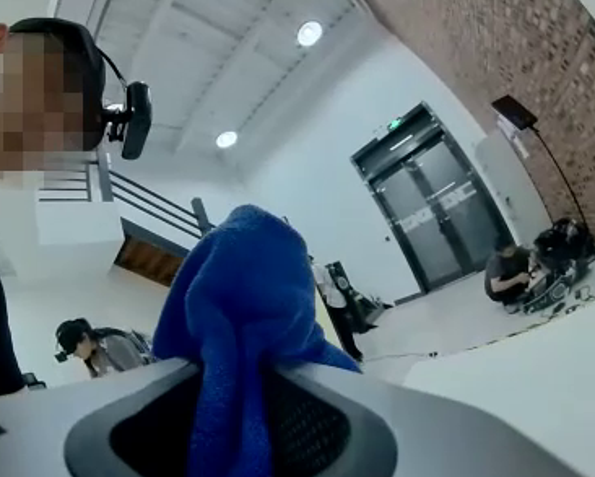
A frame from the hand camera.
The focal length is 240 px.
how far away is the point at (439, 249) from the camera in this shot
I need it in meters.
4.60 m
i need the depth for the point at (418, 39)
I need it in meters.
3.39 m
what depth is the point at (403, 57) at
I need it in meters.
4.35 m
Taking depth into account, what's the distance between the point at (403, 57) and the point at (460, 251)? I need it in meters.
3.89 m
